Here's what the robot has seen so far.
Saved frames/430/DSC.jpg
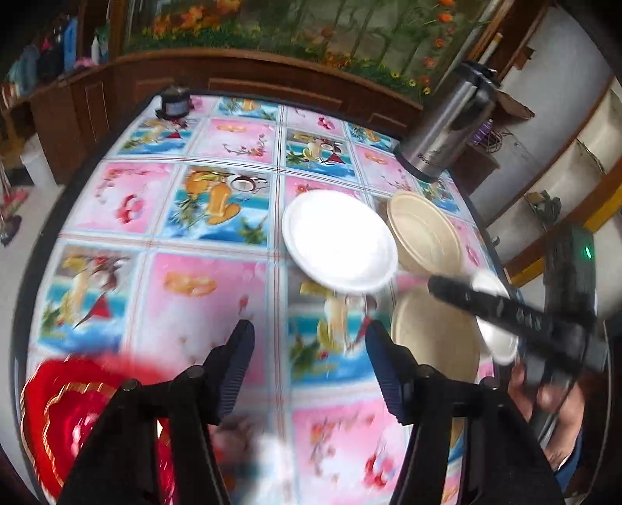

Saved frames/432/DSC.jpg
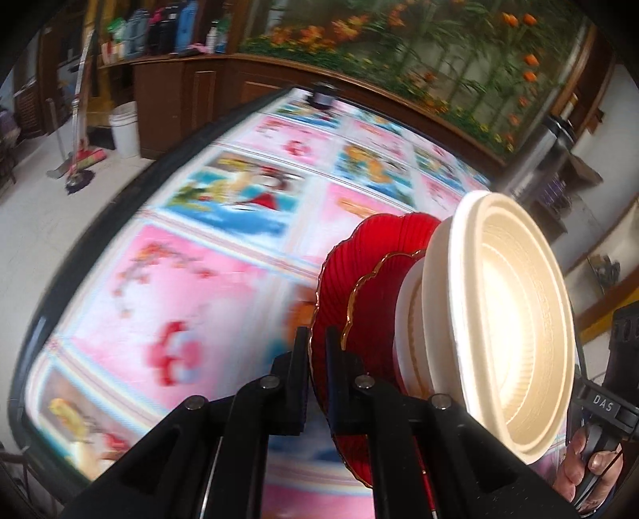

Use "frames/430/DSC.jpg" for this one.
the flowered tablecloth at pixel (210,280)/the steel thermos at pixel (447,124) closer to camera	flowered tablecloth
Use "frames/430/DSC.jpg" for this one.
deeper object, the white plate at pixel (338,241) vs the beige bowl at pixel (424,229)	beige bowl
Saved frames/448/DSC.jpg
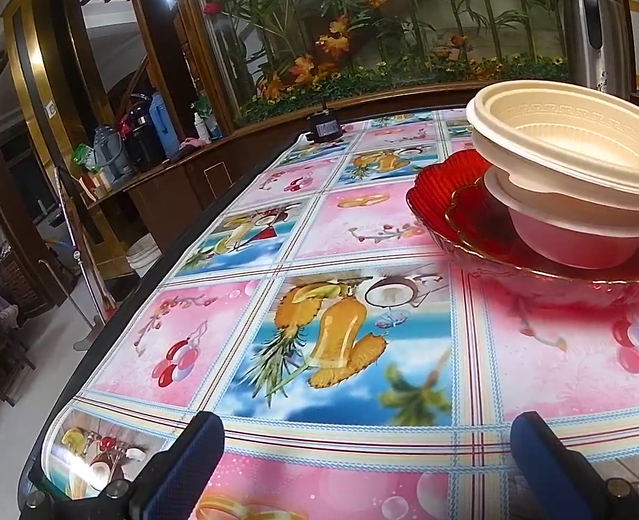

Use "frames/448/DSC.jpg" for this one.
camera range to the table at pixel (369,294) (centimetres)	21.7
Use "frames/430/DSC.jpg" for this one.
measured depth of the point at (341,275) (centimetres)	25.4
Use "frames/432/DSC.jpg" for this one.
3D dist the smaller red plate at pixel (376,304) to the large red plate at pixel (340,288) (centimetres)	2.3
